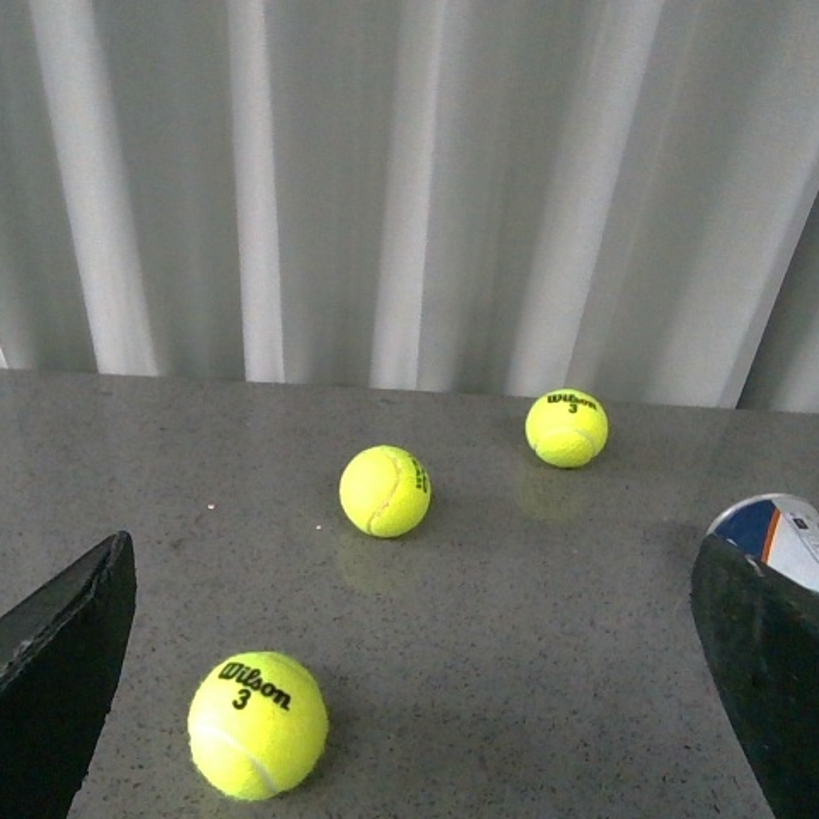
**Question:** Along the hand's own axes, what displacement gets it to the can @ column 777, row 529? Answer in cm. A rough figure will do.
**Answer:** right by 25 cm, down by 19 cm, forward by 24 cm

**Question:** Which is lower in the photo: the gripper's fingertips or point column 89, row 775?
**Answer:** point column 89, row 775

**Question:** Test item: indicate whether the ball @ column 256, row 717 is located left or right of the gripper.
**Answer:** left

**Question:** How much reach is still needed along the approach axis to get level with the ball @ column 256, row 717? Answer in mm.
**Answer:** about 122 mm

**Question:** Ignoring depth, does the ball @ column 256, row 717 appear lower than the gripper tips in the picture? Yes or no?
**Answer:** yes

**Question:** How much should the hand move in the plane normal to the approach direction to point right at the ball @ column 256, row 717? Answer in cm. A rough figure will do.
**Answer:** left by 5 cm, down by 20 cm

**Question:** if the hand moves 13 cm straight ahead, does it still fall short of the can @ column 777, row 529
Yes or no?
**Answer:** yes

